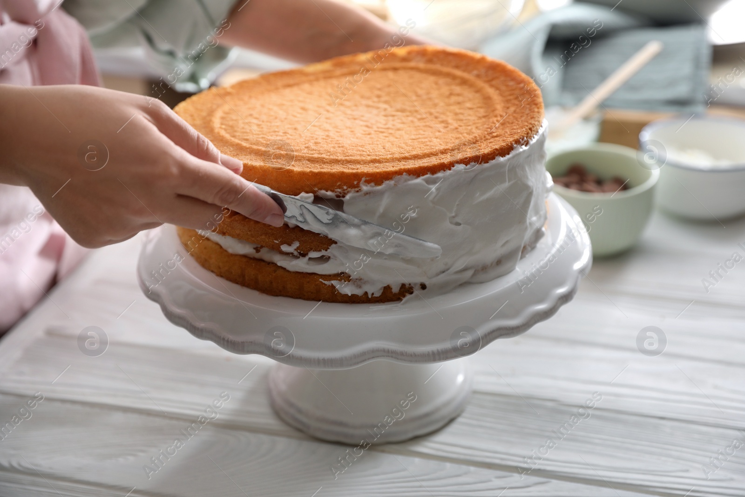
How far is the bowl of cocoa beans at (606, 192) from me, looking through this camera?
about 782 mm
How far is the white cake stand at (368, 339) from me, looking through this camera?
about 515 mm
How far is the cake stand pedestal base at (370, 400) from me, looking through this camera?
about 599 mm
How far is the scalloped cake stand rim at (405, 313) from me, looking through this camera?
about 529 mm
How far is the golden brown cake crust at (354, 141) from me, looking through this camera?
about 558 mm
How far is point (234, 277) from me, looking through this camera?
about 556 mm
